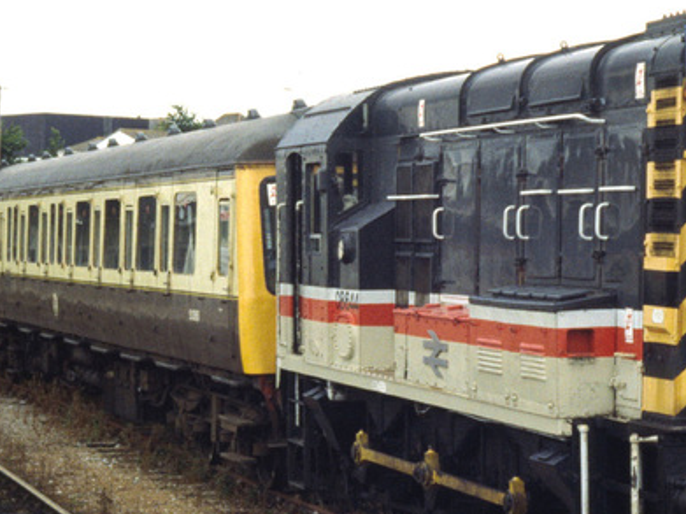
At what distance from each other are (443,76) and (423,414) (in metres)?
2.74

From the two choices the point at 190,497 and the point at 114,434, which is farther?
the point at 114,434

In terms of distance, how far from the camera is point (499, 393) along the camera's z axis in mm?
8827

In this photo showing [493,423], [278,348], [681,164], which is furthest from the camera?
[278,348]

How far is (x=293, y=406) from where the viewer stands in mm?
12807

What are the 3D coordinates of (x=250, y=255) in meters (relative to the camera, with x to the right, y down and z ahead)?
(-0.90, -0.02, 13.75)

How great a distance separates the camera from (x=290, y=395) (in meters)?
12.9

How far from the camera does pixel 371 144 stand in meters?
11.9

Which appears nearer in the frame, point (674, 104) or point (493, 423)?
point (674, 104)

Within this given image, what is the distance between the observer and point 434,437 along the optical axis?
10.5 metres

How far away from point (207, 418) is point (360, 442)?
4.43m

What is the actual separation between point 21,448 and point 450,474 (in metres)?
8.24

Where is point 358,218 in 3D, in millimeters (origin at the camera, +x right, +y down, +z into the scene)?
(133, -320, 11622)

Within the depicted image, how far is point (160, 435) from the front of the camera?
17749 millimetres

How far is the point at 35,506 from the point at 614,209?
24.4 feet

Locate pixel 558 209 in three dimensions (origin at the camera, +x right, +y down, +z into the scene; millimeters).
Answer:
(1427, -314, 9184)

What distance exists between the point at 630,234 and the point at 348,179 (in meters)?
4.04

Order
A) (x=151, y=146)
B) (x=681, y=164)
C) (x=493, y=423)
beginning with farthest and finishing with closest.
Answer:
1. (x=151, y=146)
2. (x=493, y=423)
3. (x=681, y=164)

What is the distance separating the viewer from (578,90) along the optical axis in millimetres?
8863

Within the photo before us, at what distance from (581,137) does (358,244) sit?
2794 millimetres

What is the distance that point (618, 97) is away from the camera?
8.46 metres

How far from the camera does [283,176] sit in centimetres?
1284
